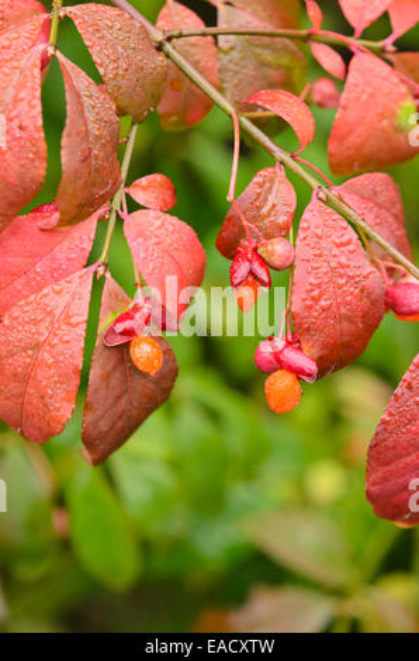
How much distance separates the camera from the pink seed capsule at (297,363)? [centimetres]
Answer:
18.1 cm.
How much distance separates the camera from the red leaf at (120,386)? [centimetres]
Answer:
19.1 cm.
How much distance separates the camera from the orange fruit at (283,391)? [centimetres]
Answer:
18.7 cm.
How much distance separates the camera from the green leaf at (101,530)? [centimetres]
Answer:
29.6 cm.
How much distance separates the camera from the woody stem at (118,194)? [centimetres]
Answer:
18.9 cm.
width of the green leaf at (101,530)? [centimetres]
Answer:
1.6 cm.
